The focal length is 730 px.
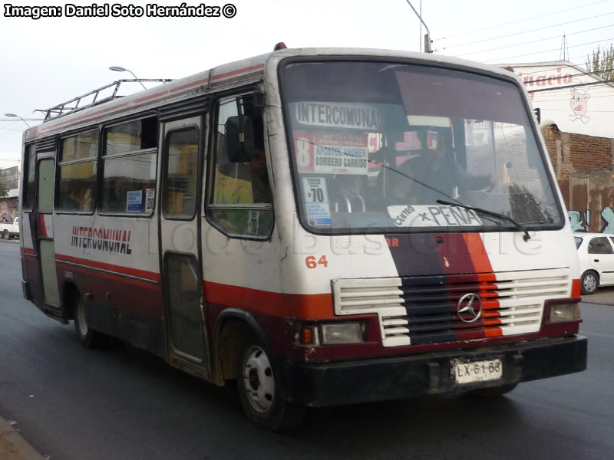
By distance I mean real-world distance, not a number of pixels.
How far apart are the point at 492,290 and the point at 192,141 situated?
2.64 metres

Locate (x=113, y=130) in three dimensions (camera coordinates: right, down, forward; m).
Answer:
(-2.01, -1.04, 7.64)

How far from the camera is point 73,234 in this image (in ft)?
28.2

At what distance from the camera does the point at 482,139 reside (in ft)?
17.9

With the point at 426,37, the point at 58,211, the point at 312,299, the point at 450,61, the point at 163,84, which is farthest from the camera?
the point at 426,37

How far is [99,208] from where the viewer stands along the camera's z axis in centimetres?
790

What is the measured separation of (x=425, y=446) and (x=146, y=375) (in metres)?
3.45

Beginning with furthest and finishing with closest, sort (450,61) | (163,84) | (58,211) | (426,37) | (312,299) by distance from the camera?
(426,37) > (58,211) > (163,84) > (450,61) > (312,299)

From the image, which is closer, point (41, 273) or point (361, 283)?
point (361, 283)

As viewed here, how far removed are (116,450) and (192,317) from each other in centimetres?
125

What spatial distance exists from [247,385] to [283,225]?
1.38m

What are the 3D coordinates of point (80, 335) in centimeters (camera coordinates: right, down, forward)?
(-276, 129, 894)

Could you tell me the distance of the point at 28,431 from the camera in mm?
5570

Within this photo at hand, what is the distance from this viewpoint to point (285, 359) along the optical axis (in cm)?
467

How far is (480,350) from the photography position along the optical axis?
192 inches

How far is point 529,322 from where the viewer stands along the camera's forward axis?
5102 millimetres

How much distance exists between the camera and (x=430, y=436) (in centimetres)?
511

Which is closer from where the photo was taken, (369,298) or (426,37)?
(369,298)

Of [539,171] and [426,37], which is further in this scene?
[426,37]

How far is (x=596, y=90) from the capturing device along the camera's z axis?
3656cm

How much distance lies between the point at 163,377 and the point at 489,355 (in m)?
3.61

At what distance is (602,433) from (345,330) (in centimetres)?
207

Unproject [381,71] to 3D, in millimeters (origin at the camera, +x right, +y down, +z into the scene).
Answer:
(520, -1113, 5145)
